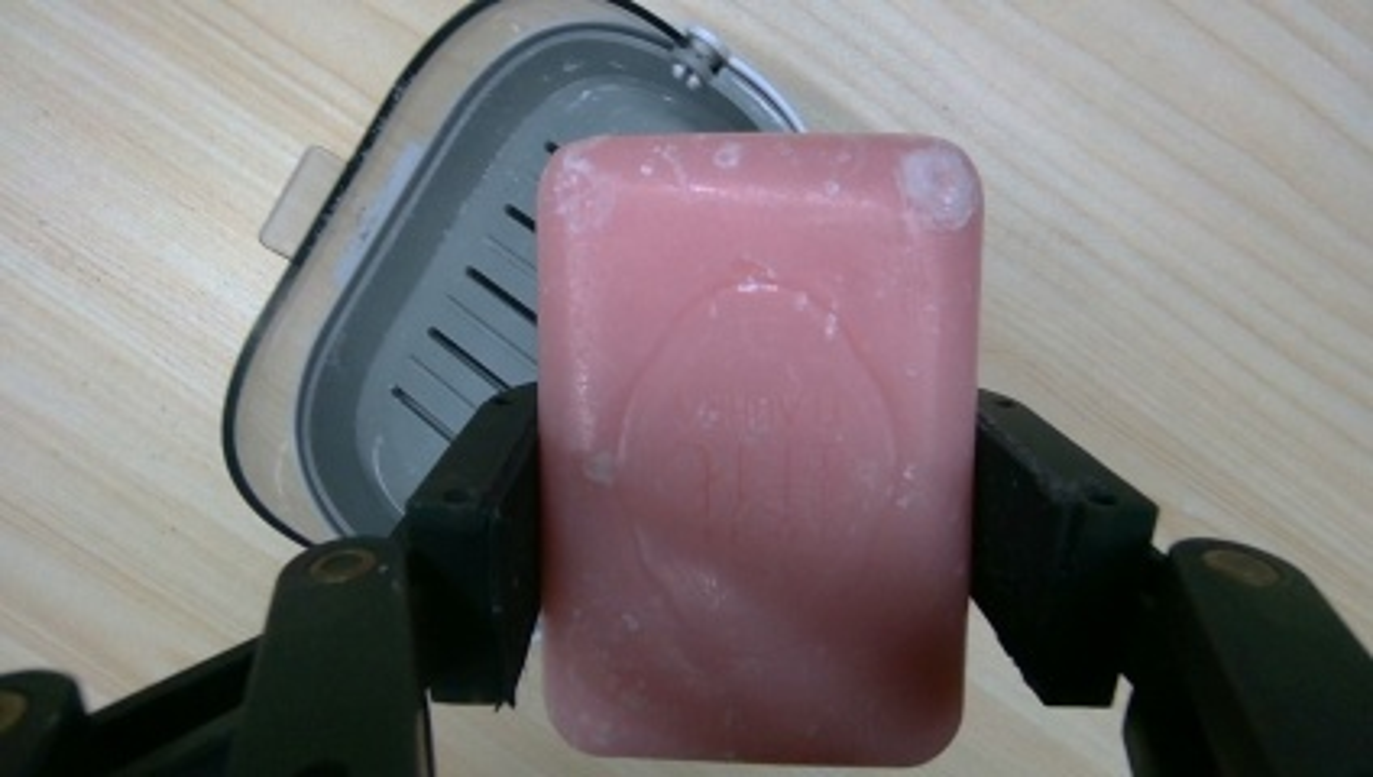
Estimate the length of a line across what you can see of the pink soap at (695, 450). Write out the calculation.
Real size ≈ 4.8 cm
Opposite edges: (542, 450), (969, 450)
Apparent size = 969 - 542 = 427 px
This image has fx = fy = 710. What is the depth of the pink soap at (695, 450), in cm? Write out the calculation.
Distance = focal length * real size / apparent size = 710 * 4.8 / 427 = 8.0 cm
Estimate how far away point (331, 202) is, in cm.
18.2
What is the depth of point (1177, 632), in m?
0.063
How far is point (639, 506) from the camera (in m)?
0.079
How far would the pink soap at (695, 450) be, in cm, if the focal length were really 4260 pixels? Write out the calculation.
Distance = focal length * real size / apparent size = 4260 * 4.8 / 427 = 47.9 cm
